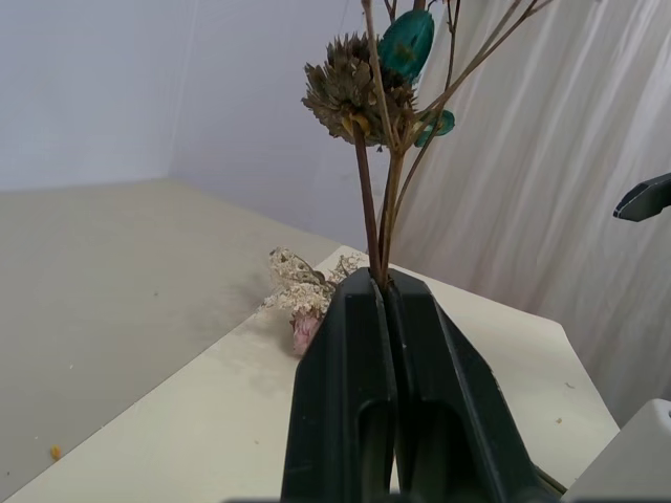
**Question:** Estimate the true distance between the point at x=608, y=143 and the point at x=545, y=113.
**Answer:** Approx. 0.7 ft.

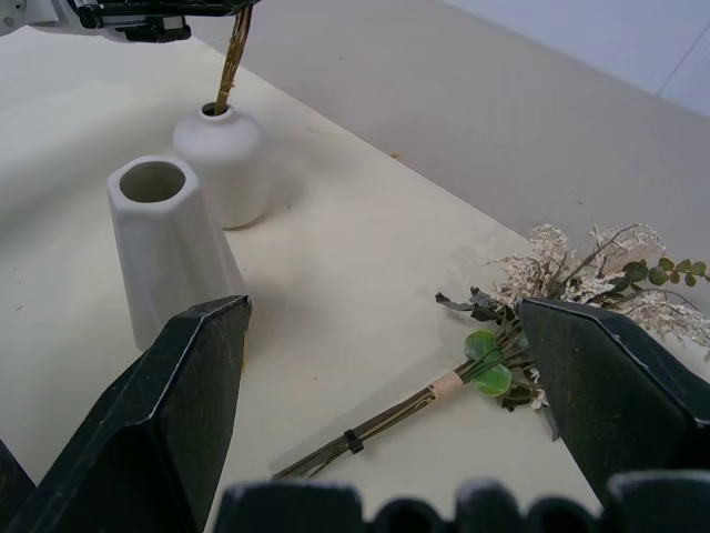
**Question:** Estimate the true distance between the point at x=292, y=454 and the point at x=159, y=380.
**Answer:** Approx. 0.8 ft.

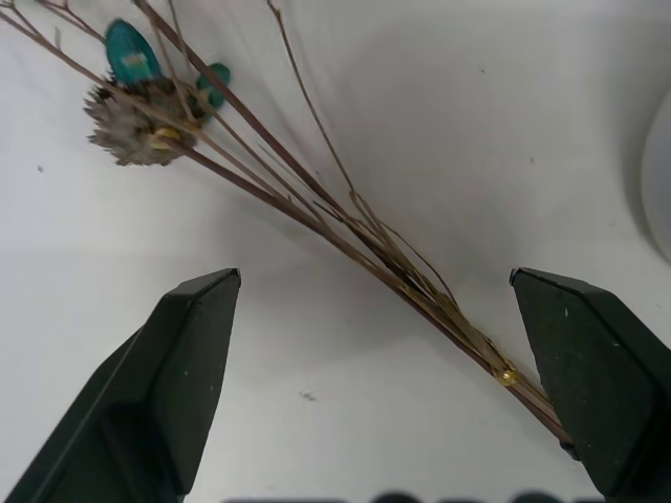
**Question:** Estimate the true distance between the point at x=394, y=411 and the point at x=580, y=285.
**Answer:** Approx. 0.2 ft.

